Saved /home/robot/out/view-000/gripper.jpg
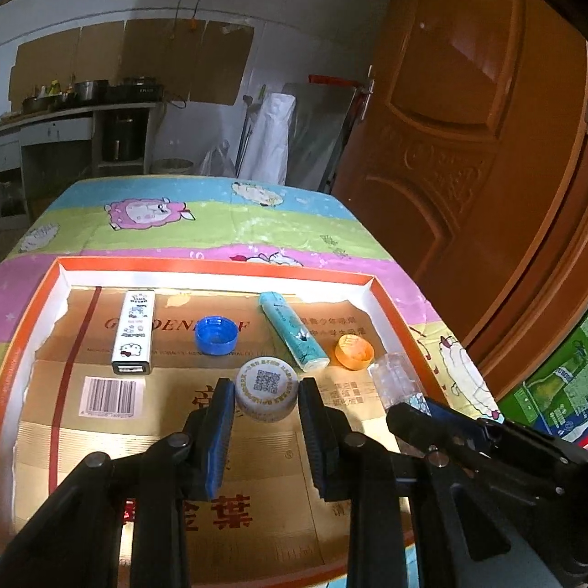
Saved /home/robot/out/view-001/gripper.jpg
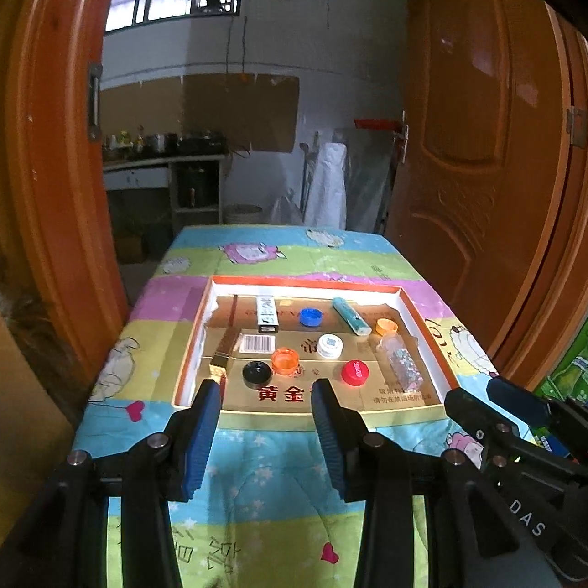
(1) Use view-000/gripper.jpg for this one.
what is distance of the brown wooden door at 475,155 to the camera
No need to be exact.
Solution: 17 inches.
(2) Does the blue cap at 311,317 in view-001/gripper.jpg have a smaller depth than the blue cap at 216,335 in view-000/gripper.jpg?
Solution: Nope.
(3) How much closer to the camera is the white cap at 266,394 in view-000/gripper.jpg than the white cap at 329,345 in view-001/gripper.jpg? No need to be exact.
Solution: 8 inches.
